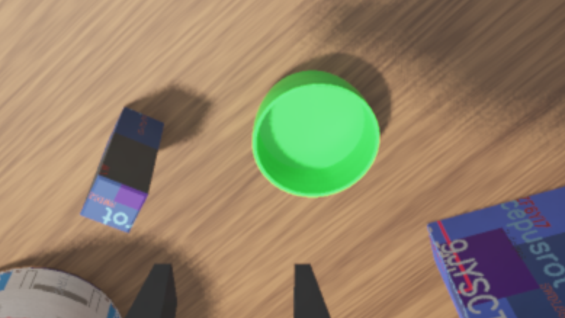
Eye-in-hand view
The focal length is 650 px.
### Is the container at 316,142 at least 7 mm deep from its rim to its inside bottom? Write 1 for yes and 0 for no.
1

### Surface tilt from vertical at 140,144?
About 0°

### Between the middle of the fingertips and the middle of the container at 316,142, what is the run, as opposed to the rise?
About 36 mm

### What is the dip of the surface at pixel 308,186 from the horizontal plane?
About 86°

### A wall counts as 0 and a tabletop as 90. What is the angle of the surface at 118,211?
About 90°

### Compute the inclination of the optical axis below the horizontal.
About 60°

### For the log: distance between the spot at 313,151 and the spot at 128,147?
About 74 mm

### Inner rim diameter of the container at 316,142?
About 45 mm

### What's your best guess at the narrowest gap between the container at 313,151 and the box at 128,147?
About 35 mm

